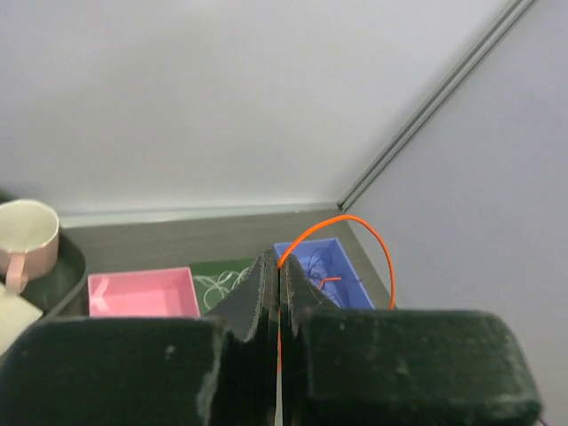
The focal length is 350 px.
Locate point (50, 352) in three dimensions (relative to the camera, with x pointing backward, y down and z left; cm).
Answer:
(-3.2, 1.3, 2.2)

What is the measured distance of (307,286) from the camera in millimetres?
100

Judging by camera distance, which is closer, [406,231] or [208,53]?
[208,53]

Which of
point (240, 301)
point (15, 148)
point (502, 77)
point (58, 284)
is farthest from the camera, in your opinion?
point (502, 77)

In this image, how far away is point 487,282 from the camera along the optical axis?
71.7 cm

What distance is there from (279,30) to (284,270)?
0.49 m

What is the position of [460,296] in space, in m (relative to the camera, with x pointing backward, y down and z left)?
(-0.765, 0.185, -0.392)

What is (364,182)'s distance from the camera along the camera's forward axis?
3.125ft

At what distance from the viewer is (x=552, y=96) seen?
61.3 cm

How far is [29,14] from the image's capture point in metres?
0.38

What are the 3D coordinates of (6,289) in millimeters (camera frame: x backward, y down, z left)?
(-470, 104, 377)

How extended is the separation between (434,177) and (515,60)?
0.885ft

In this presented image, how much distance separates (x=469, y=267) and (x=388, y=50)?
1.565 ft

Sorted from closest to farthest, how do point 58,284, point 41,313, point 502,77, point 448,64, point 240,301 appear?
point 240,301
point 41,313
point 58,284
point 502,77
point 448,64

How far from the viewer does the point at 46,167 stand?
545 mm

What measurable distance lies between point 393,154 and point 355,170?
105 millimetres

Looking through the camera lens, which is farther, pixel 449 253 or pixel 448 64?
pixel 449 253

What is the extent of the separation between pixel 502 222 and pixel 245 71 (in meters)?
0.57

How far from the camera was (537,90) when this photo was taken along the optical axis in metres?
0.63

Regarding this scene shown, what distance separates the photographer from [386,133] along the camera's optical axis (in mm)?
841

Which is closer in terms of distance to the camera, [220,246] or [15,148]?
[15,148]

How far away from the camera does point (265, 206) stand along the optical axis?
0.88m

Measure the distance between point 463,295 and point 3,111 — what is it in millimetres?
878
